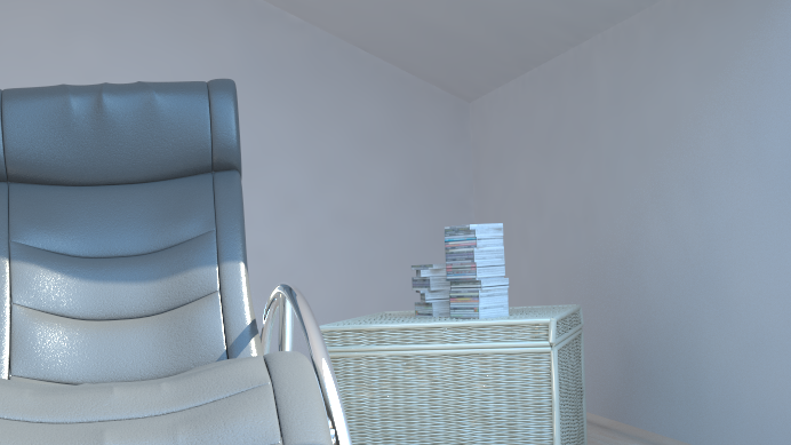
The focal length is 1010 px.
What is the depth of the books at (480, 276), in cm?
321.8
